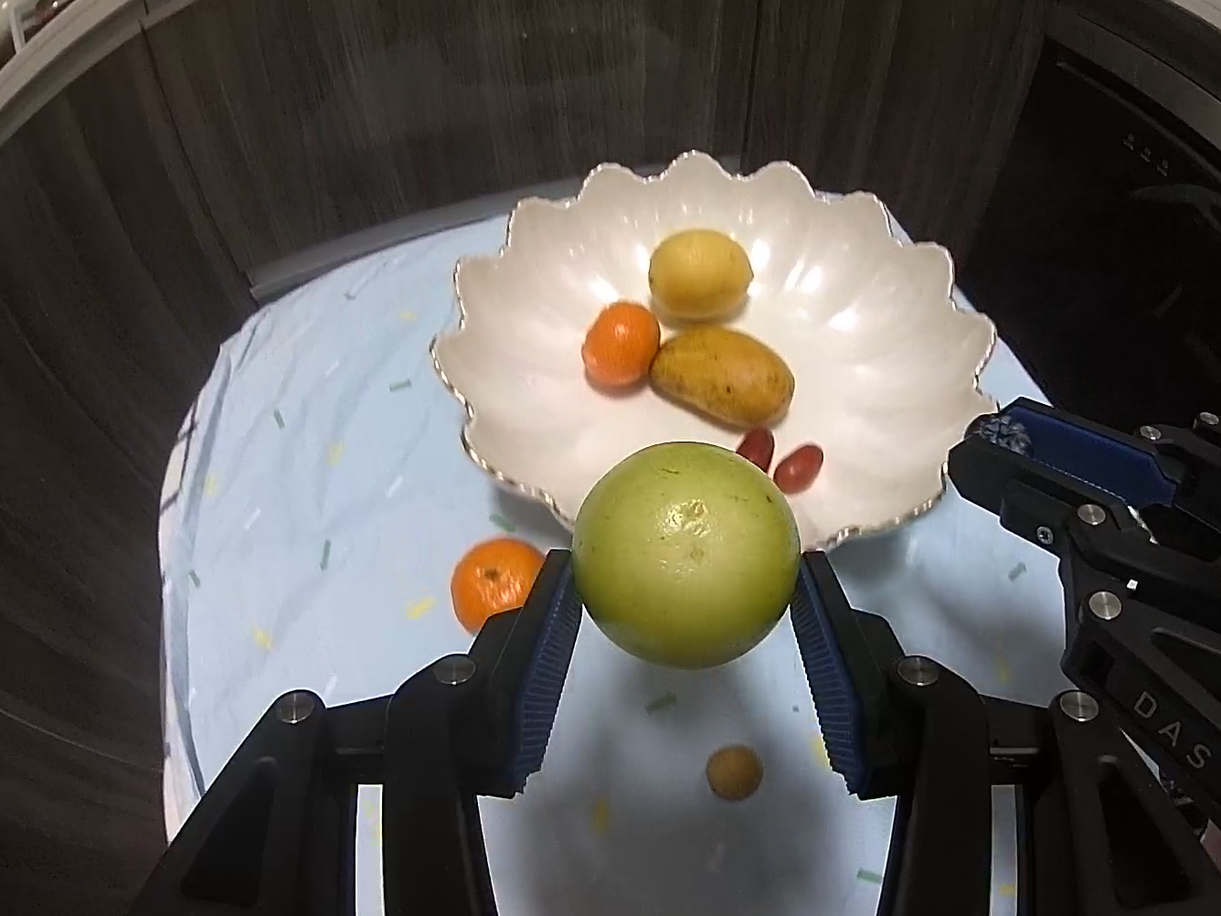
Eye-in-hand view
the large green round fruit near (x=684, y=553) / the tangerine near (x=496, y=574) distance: 14.8 cm
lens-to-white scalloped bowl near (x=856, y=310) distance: 34.4 cm
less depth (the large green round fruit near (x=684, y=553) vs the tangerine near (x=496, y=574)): The large green round fruit
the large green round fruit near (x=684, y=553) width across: 4.4 cm
